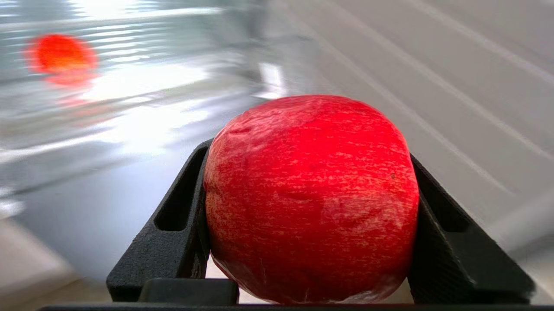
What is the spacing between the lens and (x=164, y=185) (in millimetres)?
761

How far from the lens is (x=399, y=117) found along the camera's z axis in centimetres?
36.2

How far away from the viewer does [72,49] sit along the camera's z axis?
47.3 cm

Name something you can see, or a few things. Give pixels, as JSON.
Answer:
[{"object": "red apple", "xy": [311, 199]}]
